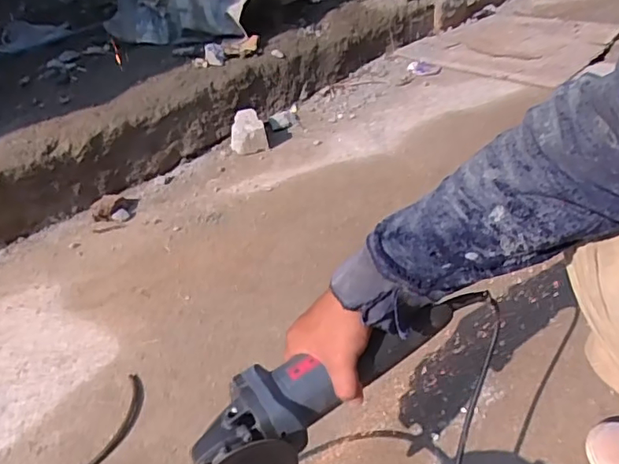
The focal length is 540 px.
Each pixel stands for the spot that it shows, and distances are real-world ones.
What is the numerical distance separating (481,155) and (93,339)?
2.449 ft

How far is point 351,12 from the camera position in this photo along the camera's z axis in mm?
1611

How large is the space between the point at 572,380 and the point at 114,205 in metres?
0.956

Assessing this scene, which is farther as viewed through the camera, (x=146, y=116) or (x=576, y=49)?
(x=576, y=49)

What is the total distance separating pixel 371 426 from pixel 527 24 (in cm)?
154.0

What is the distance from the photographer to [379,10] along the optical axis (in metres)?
1.680

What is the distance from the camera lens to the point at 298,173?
4.101ft

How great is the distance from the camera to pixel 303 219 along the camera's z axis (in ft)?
3.598

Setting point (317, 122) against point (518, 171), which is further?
point (317, 122)

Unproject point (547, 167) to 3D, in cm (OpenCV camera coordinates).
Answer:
(16.6, -4.5, 36.6)

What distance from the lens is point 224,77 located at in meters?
1.351

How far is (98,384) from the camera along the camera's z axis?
83.5 centimetres

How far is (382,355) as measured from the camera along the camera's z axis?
0.498m

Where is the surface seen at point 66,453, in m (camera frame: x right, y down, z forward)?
(-0.327, 0.298, 0.748)

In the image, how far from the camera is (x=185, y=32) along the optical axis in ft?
5.083

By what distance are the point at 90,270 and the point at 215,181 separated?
0.354 meters

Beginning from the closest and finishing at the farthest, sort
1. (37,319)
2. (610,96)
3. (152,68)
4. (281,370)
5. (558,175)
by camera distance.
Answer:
(610,96) → (558,175) → (281,370) → (37,319) → (152,68)

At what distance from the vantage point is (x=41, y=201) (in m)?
1.154

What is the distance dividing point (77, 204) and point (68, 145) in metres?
0.134

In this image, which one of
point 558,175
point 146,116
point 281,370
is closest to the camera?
point 558,175

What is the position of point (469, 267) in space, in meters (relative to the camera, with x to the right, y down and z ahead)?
(0.129, 0.029, 0.430)

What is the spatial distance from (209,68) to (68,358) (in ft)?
2.616

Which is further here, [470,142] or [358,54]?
[358,54]
